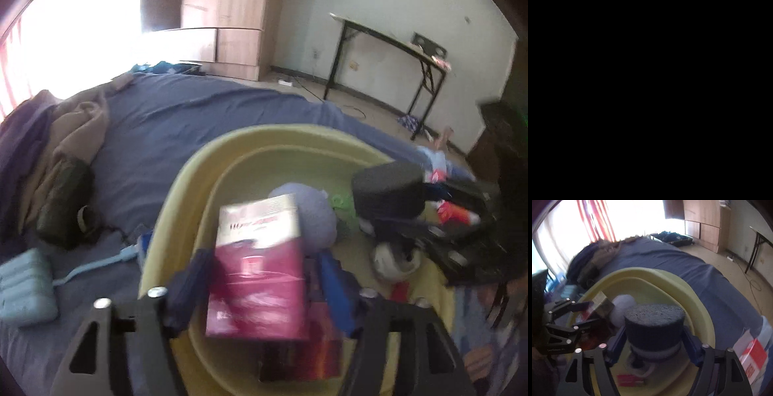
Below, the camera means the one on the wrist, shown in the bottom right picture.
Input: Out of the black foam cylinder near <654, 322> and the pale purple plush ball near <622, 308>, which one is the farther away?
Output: I think the pale purple plush ball.
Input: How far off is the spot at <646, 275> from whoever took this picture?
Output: Close to 17.9cm.
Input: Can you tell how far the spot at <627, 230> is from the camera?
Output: 121.9cm, roughly.
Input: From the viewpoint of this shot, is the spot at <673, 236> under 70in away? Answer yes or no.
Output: Yes
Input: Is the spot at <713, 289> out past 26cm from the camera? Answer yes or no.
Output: No
